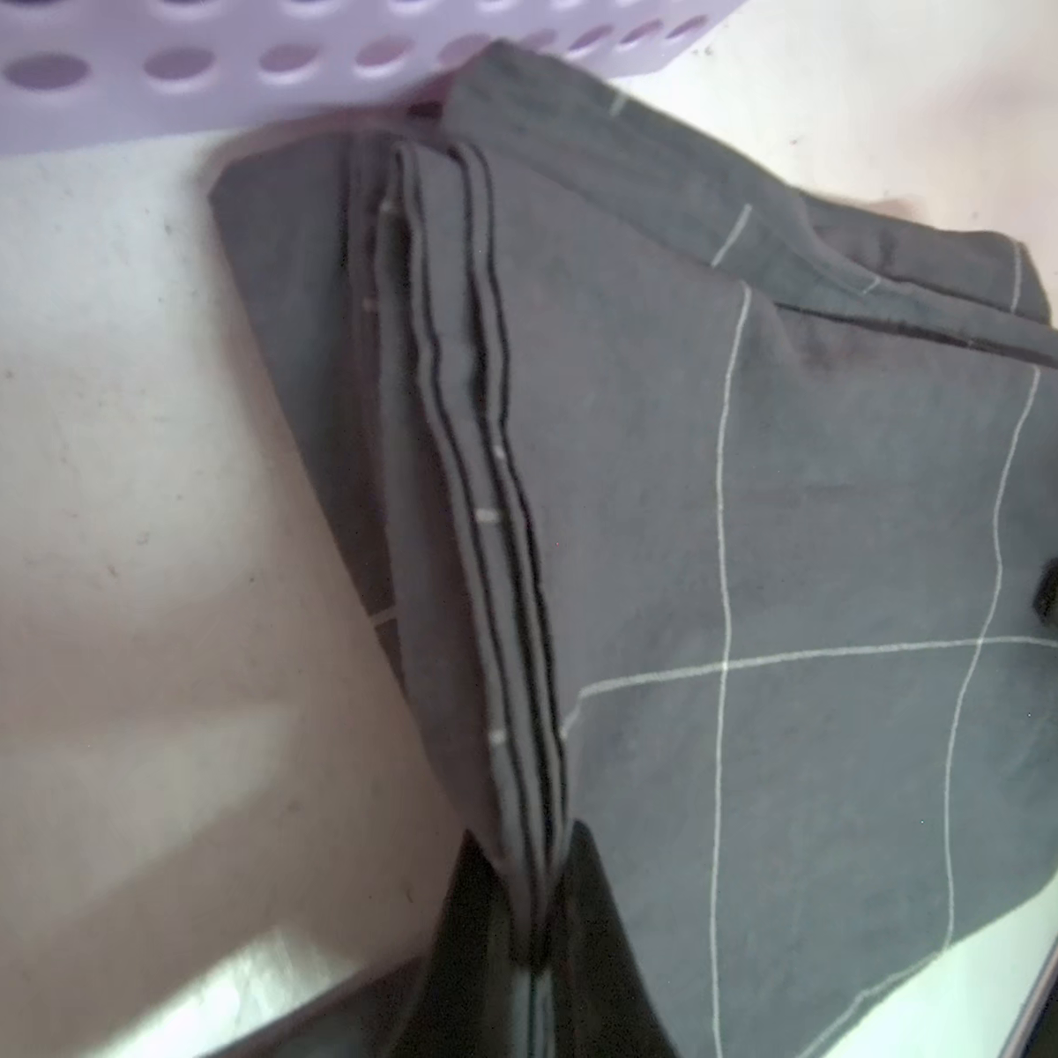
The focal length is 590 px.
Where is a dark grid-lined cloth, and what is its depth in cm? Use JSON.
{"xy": [710, 435], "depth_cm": 11.1}
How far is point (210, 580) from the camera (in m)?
0.097
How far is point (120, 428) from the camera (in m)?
0.090
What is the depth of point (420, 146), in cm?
9.1
